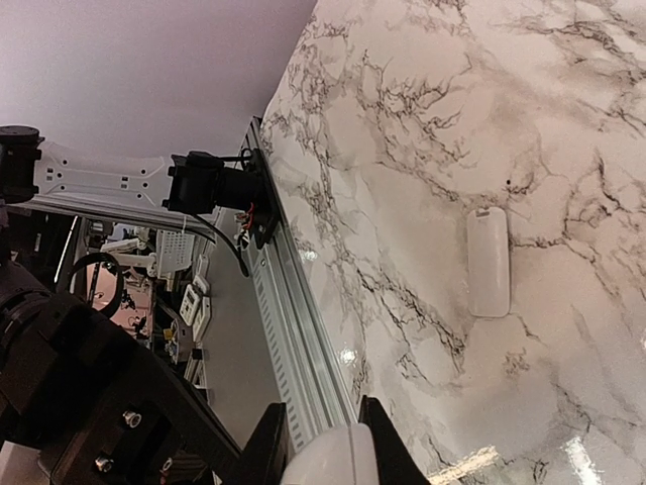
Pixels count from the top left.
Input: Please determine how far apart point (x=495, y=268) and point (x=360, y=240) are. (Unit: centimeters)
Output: 13.6
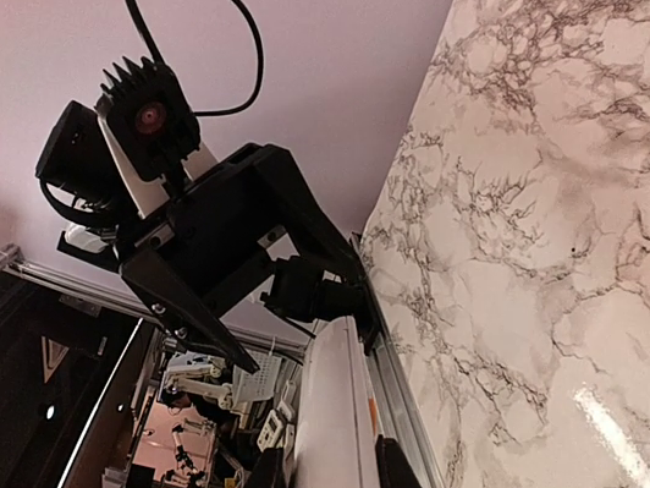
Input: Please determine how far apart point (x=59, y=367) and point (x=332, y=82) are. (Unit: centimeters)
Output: 499.8
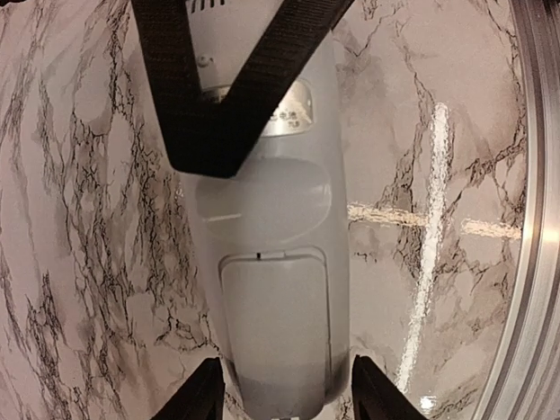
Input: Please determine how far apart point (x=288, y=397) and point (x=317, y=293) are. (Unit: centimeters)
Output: 4.0
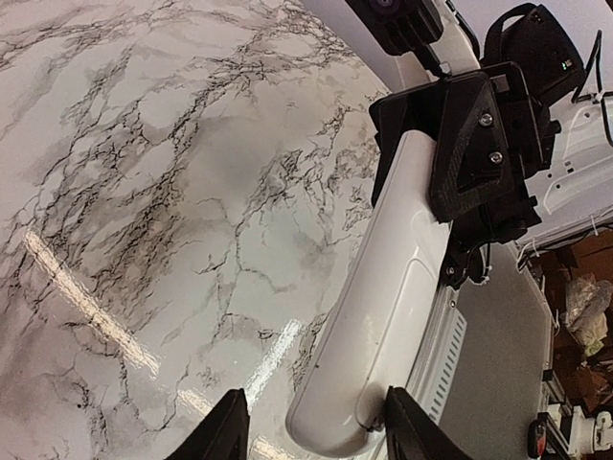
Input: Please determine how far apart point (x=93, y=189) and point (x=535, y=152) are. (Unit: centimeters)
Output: 30.8
